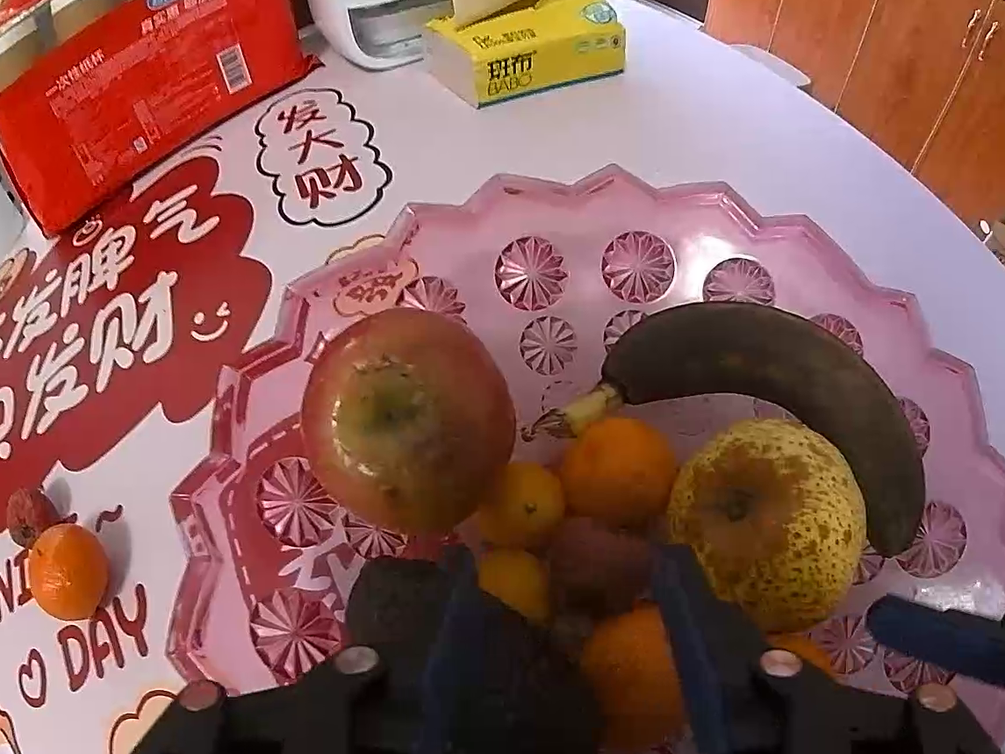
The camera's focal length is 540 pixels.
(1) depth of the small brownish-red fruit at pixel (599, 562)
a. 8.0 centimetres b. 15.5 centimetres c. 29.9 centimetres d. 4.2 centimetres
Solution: b.
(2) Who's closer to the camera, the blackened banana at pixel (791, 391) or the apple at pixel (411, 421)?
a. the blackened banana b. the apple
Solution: b.
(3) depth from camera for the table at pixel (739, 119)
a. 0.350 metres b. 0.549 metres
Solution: a.
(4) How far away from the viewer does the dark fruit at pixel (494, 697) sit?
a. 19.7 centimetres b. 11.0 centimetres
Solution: b.
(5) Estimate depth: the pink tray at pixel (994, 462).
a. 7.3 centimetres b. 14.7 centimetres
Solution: b.
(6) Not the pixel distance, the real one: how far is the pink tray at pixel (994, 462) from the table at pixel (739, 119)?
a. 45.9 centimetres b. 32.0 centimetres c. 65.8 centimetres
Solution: b.
